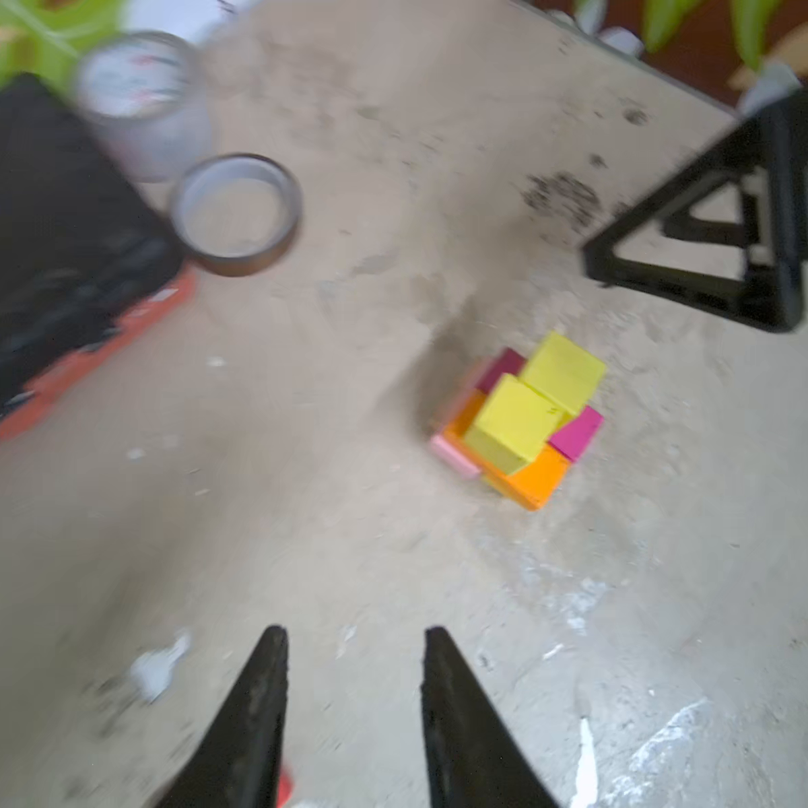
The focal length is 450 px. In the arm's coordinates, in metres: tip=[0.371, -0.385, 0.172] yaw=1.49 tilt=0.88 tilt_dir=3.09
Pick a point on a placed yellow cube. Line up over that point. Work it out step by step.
Placed yellow cube: at (516, 422)
Spot straight below the gripper: (360, 631)
Offset right in the picture ≈ 0.072 m
Offset up in the picture ≈ 0.081 m
Picture right, in the arm's axes = (cos(yaw), sin(yaw)) = (cos(1.49), sin(1.49)) = (0.081, 0.997)
Picture up, in the arm's axes = (-sin(yaw), cos(yaw)) = (-0.997, 0.081)
Move = offset right × picture right + offset up × picture up = 0.072 × (0.081, 0.997) + 0.081 × (-0.997, 0.081) = (-0.075, 0.078) m
Goal = tip + move = (0.371, -0.385) + (-0.075, 0.078) = (0.296, -0.307) m
Distance to move = √((-0.075)² + 0.078²) = 0.108 m
Lined up already (within 0.02 m)? 0.108 ≥ 0.02, so no
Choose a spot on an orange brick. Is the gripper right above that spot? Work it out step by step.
Orange brick: at (529, 486)
Spot straight below the gripper: (360, 631)
Offset right in the picture ≈ 0.084 m
Offset up in the picture ≈ 0.061 m
Picture right, in the arm's axes = (cos(yaw), sin(yaw)) = (cos(1.49), sin(1.49)) = (0.081, 0.997)
Picture up, in the arm's axes = (-sin(yaw), cos(yaw)) = (-0.997, 0.081)
Move = offset right × picture right + offset up × picture up = 0.084 × (0.081, 0.997) + 0.061 × (-0.997, 0.081) = (-0.054, 0.089) m
Goal = tip + move = (0.371, -0.385) + (-0.054, 0.089) = (0.317, -0.296) m
Distance to move = √((-0.054)² + 0.089²) = 0.104 m
Lined up (within 0.02 m)? 0.104 ≥ 0.02, so no
